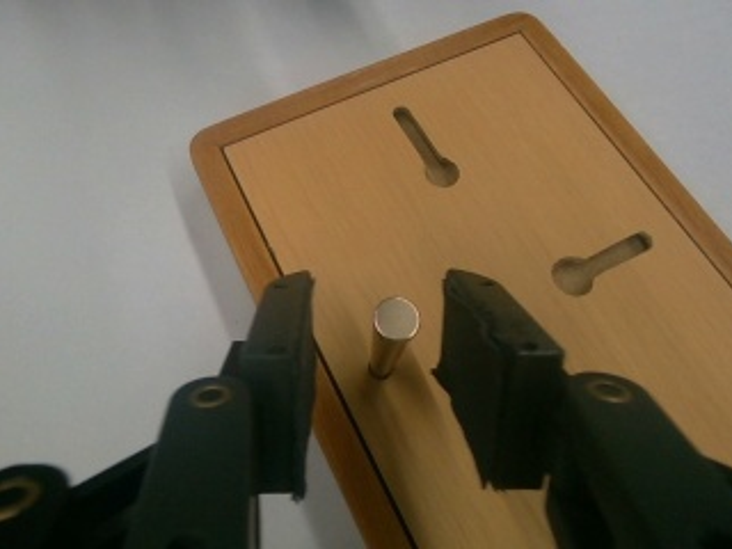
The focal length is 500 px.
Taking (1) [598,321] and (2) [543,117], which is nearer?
(1) [598,321]

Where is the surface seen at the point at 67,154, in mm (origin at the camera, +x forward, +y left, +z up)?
(162, 102, 41)

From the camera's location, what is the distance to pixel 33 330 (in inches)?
5.55

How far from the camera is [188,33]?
0.184 meters

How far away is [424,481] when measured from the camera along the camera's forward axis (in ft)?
0.404

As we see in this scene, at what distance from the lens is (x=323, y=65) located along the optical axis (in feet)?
0.599

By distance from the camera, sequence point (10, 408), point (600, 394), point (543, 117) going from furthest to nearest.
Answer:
point (543, 117)
point (10, 408)
point (600, 394)

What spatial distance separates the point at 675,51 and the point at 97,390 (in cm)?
23.4

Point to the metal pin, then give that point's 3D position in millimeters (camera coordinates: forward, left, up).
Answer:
(394, 332), at (84, -5, -10)

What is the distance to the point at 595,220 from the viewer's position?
0.146m

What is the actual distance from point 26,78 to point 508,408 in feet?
0.647

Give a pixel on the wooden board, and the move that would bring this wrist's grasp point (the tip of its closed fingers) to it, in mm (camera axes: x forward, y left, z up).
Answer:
(563, 207), offset (34, -55, 26)

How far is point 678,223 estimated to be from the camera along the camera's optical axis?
147mm

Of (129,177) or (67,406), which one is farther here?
(129,177)

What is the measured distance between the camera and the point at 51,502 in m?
0.054

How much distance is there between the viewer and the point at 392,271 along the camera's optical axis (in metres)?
0.137

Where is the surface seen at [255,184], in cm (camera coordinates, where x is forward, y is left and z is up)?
(14.2, 3.2, 2.6)

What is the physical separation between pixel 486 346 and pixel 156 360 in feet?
0.339

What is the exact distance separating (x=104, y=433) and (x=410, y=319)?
0.327 feet
